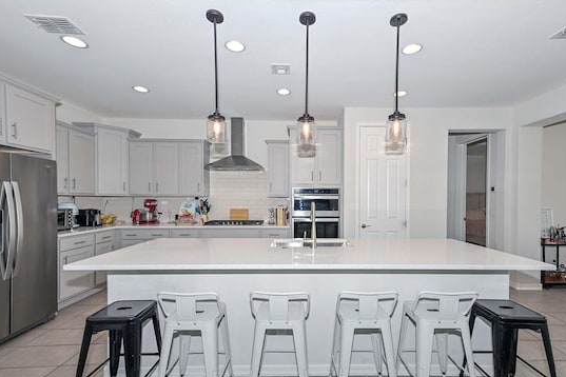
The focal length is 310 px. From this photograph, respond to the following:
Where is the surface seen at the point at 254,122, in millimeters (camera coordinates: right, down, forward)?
(-464, -1101, 5214)

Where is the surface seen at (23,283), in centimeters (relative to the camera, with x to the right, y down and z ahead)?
(-240, 89, 295)

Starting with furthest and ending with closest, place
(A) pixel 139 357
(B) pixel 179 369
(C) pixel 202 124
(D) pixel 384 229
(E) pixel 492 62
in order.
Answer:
1. (C) pixel 202 124
2. (D) pixel 384 229
3. (E) pixel 492 62
4. (B) pixel 179 369
5. (A) pixel 139 357

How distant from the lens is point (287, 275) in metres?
2.18

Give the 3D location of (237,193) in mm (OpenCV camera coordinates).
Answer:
(-749, 86, 5187)

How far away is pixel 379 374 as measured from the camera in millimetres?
2113

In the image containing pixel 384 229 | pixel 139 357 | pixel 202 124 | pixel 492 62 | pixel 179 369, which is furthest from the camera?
pixel 202 124

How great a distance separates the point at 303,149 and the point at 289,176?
0.46 m

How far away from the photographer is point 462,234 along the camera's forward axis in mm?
5257

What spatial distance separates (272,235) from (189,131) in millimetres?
2276

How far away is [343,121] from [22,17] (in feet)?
11.5

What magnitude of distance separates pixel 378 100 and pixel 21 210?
401cm

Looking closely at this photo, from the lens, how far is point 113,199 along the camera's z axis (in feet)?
16.9

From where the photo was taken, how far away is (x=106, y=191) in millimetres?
4707

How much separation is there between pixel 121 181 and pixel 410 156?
4.33m

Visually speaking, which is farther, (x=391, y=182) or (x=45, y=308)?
(x=391, y=182)

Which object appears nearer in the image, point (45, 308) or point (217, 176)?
point (45, 308)

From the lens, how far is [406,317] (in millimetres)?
2004

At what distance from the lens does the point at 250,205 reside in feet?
17.0

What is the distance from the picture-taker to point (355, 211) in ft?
14.0

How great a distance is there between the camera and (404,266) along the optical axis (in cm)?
179

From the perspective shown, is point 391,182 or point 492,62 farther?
point 391,182

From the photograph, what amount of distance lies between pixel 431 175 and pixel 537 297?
2083 millimetres
